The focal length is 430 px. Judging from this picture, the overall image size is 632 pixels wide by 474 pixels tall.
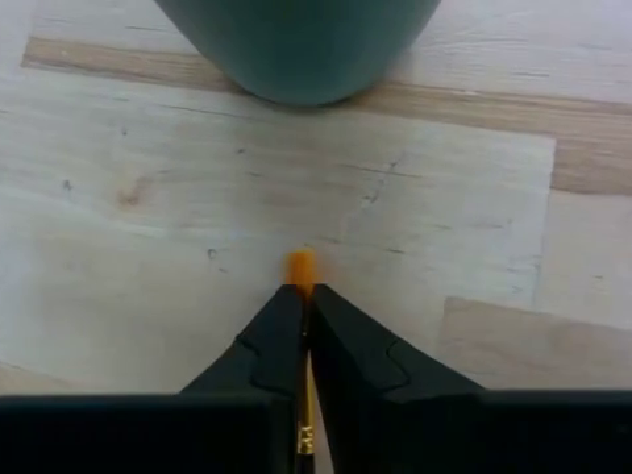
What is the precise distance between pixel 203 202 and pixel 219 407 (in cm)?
7.1

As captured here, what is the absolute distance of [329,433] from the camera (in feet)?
0.28

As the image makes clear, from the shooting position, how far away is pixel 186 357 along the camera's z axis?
0.09m

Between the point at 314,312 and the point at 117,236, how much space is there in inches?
1.92

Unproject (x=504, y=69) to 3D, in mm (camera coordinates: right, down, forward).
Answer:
(42, -38, 101)

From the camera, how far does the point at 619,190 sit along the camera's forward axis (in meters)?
0.10

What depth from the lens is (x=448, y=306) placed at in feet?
0.31

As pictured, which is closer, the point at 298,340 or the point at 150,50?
the point at 298,340

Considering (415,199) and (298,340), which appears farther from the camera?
(415,199)

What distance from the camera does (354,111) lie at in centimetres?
10.1

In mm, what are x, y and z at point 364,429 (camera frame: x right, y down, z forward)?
(7, 29, 65)

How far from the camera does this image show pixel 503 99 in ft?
0.33

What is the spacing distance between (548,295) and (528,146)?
3.2 centimetres

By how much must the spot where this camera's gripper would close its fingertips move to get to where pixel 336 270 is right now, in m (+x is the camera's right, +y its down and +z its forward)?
(0.005, -0.010, -0.013)

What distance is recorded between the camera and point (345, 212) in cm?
9.8

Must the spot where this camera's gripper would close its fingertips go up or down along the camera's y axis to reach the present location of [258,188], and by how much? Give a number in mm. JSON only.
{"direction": "up", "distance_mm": 29}

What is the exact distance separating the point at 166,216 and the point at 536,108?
0.287 feet

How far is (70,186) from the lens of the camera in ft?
0.33

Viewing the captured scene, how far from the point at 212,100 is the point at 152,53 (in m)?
0.02

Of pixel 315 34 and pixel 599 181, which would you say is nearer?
pixel 315 34

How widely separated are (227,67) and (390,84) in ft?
0.12

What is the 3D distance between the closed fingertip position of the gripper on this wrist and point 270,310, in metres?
0.02

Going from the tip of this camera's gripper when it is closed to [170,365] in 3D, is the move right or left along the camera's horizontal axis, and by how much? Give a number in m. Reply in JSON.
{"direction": "left", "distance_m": 0.032}

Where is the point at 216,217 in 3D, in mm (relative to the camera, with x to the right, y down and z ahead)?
(-23, -4, 98)

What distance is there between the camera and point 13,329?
9.0 centimetres
